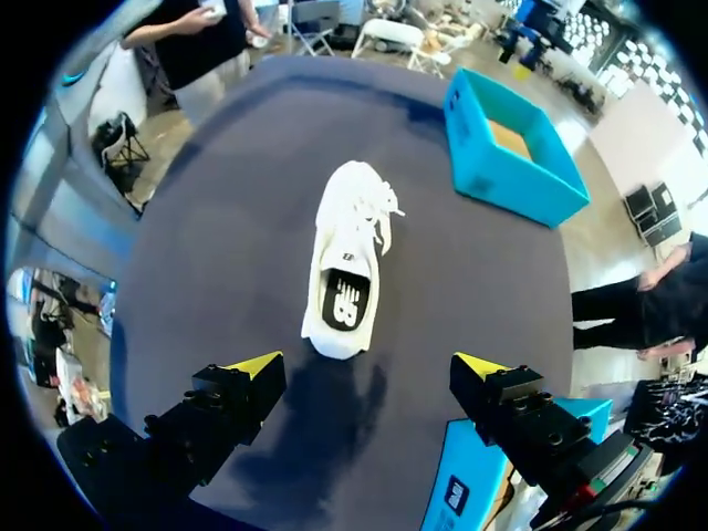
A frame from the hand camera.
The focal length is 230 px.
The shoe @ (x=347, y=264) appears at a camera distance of 239 millimetres.
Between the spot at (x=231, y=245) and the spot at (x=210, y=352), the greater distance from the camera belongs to the spot at (x=231, y=245).
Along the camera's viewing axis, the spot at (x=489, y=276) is 373 millimetres out.
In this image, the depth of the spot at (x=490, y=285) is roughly 368 millimetres.
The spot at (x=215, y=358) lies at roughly 267 millimetres from the camera.
